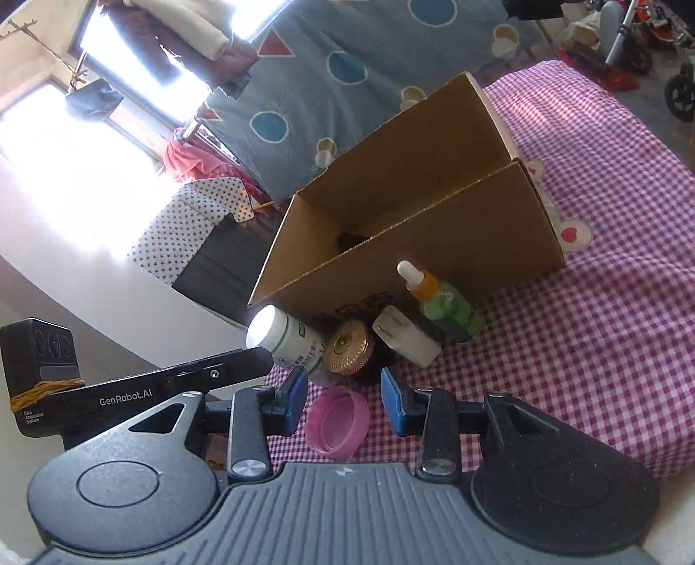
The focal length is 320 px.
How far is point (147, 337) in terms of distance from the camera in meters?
0.893

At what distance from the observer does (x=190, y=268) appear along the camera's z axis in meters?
1.149

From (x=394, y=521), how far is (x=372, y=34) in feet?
5.156

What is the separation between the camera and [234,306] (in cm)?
127.0

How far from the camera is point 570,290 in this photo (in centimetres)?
19.7

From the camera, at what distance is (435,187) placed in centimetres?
38.9

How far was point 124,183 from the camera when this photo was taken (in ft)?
5.159

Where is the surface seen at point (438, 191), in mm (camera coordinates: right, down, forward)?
(119, -134, 389)

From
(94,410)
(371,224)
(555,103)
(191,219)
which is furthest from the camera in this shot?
(191,219)

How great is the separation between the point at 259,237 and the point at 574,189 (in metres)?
1.370

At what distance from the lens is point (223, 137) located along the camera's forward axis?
160.1 cm

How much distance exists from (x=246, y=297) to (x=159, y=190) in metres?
0.989

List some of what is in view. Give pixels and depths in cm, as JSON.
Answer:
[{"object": "gold-lidded jar", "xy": [348, 347], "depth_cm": 29.2}, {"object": "purple-and-white checked cloth", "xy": [608, 283], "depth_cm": 17.1}, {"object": "open cardboard box", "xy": [478, 234], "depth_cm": 20.1}, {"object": "green dropper bottle", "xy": [442, 299], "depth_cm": 22.6}, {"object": "white bottle", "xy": [285, 337], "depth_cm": 29.8}, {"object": "pink lid", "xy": [338, 421], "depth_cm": 30.1}]

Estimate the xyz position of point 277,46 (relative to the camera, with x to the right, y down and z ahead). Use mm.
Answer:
(-316, -1170, 1162)

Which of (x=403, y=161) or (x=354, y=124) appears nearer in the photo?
(x=403, y=161)

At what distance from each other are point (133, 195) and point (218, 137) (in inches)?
24.47

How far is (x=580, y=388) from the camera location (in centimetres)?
16.0

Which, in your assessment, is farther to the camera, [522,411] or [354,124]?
[354,124]
